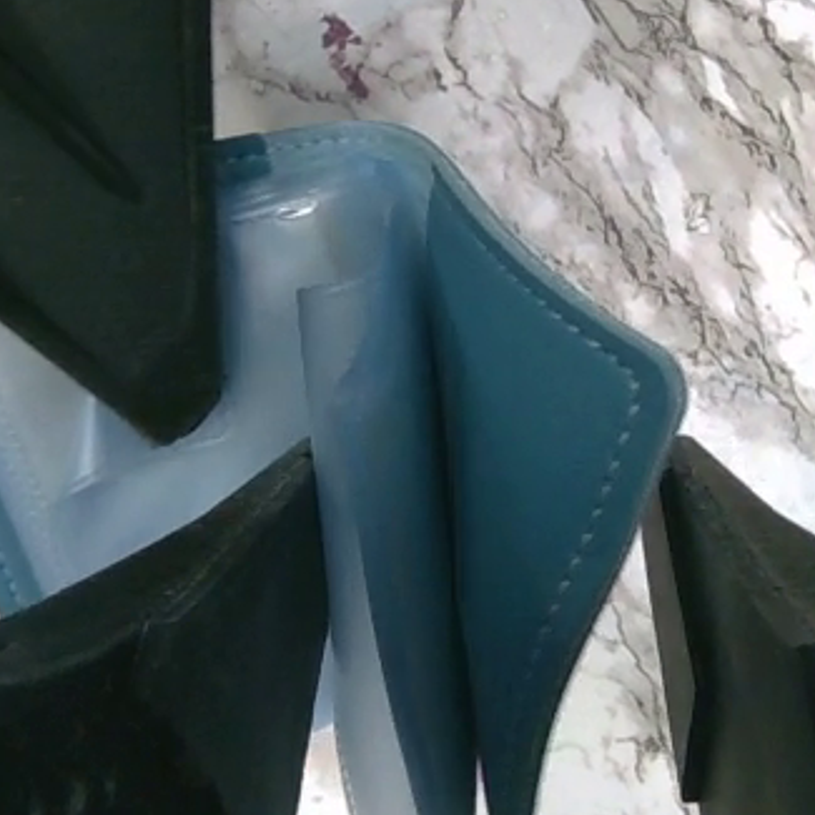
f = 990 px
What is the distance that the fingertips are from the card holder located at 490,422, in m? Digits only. 0.027
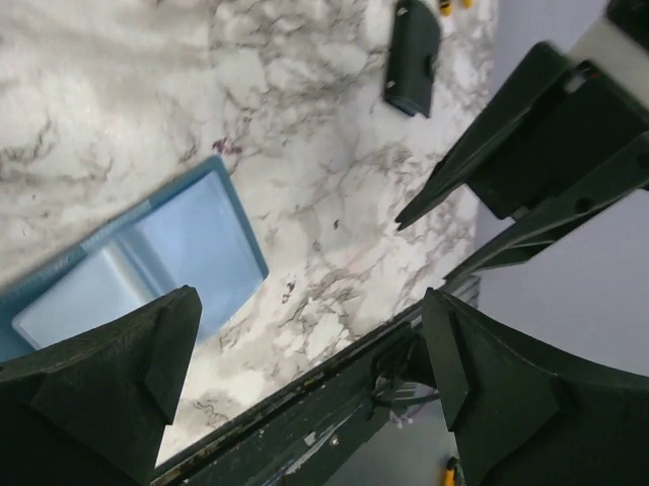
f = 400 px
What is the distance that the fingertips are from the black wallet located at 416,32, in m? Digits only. 0.366
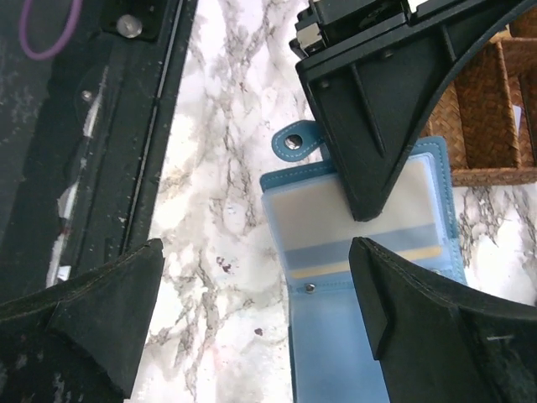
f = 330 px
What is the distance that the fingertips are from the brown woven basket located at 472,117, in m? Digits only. 0.383
